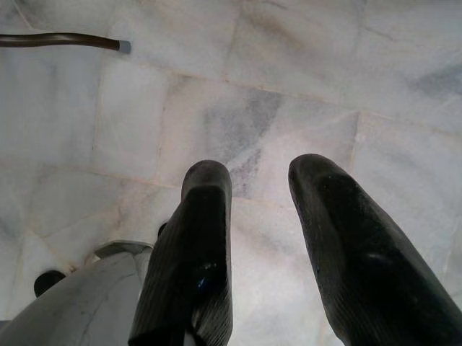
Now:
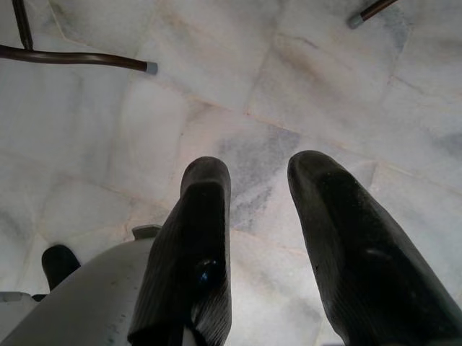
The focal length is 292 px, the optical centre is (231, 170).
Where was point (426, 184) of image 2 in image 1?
[409, 126]
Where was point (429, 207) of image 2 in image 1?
[415, 149]
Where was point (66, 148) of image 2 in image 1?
[47, 139]
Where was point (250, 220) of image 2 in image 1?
[244, 184]
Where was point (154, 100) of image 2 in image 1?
[132, 79]
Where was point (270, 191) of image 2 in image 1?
[259, 153]
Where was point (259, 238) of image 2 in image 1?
[255, 201]
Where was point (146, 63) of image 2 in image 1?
[118, 42]
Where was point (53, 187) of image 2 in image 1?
[38, 179]
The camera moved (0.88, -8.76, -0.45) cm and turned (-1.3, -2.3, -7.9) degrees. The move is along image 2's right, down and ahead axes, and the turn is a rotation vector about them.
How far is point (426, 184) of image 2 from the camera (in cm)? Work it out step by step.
Match in image 1: (409, 126)
Lens distortion: small
With the camera's turn undone = (409, 126) rotated by (1.3, 2.3, 7.9) degrees = (431, 144)
Parallax in y = 144 - 184 = -40 px
Pixels from centre = 144 - 170 = -26 px
Depth = (focal length · move down - pixels from centre · move ahead) / parallax = (292 · (-8.76) - (-26) · (-0.45)) / (-40) = (-2557.92 - 11.7) / (-40) = -2569.62 / (-40) = 64.2 cm
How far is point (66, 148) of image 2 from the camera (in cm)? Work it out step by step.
Match in image 1: (47, 139)
Lens distortion: small
With the camera's turn undone = (47, 139) rotated by (1.3, 2.3, 7.9) degrees = (69, 109)
Parallax in y = 109 - 148 = -39 px
Pixels from centre = 109 - 170 = -61 px
Depth = (focal length · move down - pixels from centre · move ahead) / parallax = (292 · (-8.76) - (-61) · (-0.45)) / (-39) = (-2557.92 - 27.45) / (-39) = -2585.37 / (-39) = 66.3 cm
